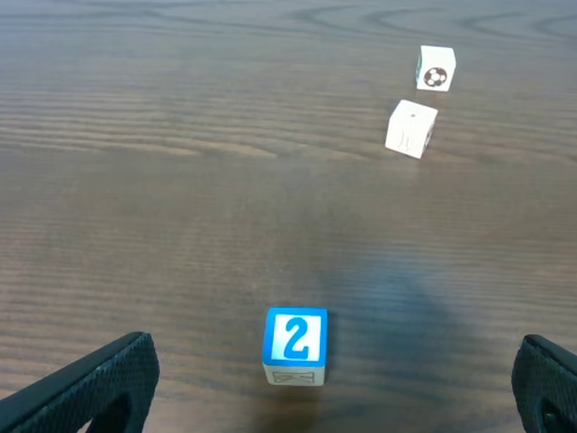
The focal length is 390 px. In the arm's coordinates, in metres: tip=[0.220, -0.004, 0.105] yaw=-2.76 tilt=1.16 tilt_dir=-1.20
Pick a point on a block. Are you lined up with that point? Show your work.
Block: at (296, 324)
Spot straight below the gripper: below the image
Offset right in the image ≈ -0.014 m
Offset up in the image ≈ 0.046 m
Image right, in the arm's axes = (cos(yaw), sin(yaw)) = (cos(-2.76), sin(-2.76)) = (-0.928, -0.372)
Image up, in the arm's axes = (-sin(yaw), cos(yaw)) = (0.372, -0.928)
Move = offset right * image right + offset up * image up = -0.014 * (-0.928, -0.372) + 0.046 * (0.372, -0.928) = (0.030, -0.037) m
New position = tip + move = (0.220, -0.004) + (0.030, -0.037) = (0.250, -0.041) m
Distance to move = sqrt(0.030^2 + (-0.037)^2) = 0.048 m
Lined up (within 0.02 m)? 0.048 >= 0.02, so no
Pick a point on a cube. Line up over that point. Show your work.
Cube: at (434, 71)
Spot straight below the gripper: below the image
Offset right in the image ≈ 0.097 m
Offset up in the image ≈ 0.298 m
Image right, in the arm's axes = (cos(yaw), sin(yaw)) = (cos(-2.76), sin(-2.76)) = (-0.928, -0.372)
Image up, in the arm's axes = (-sin(yaw), cos(yaw)) = (0.372, -0.928)
Move = offset right * image right + offset up * image up = 0.097 * (-0.928, -0.372) + 0.298 * (0.372, -0.928) = (0.021, -0.313) m
New position = tip + move = (0.220, -0.004) + (0.021, -0.313) = (0.241, -0.317) m
Distance to move = sqrt(0.021^2 + (-0.313)^2) = 0.314 m
Already lined up (within 0.02 m)? 0.314 >= 0.02, so no
